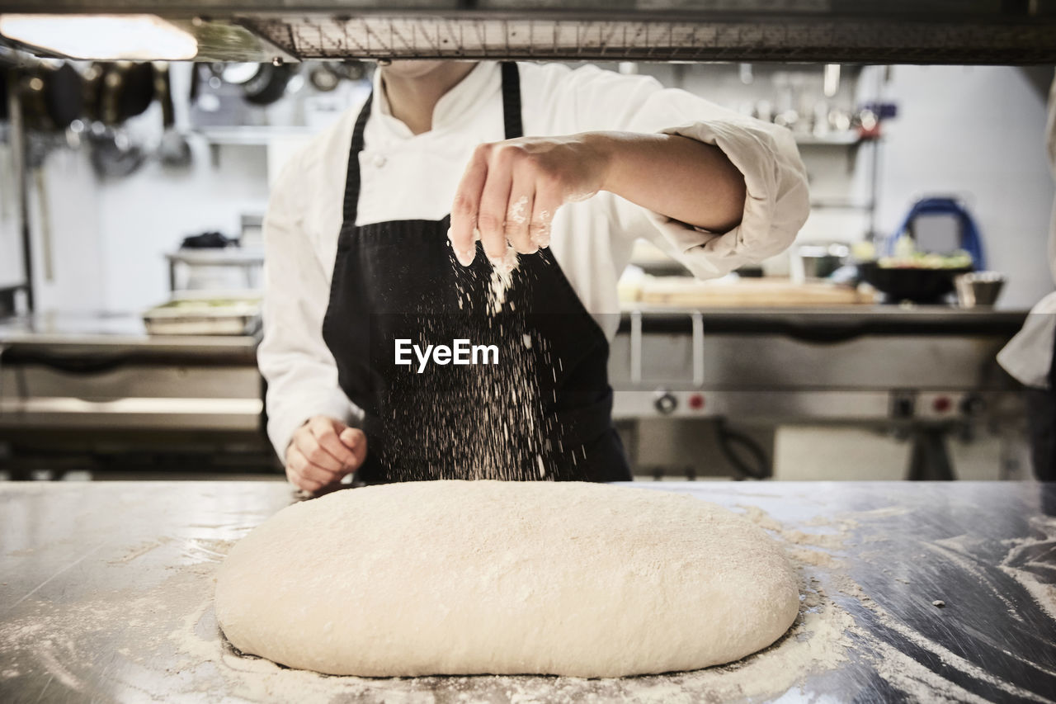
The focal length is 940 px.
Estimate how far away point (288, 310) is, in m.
1.31
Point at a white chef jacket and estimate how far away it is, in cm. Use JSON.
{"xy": [436, 184], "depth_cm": 119.0}
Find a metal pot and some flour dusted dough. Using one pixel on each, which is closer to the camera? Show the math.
Metal pot: pixel (817, 260), depth ≈ 235.7 cm
Flour dusted dough: pixel (504, 583), depth ≈ 88.2 cm
Comparison: 88.2 < 235.7
Closer to the camera: flour dusted dough
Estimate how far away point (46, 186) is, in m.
3.33
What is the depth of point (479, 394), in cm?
118.9
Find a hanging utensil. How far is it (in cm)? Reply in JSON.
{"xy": [169, 132], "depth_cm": 342.5}
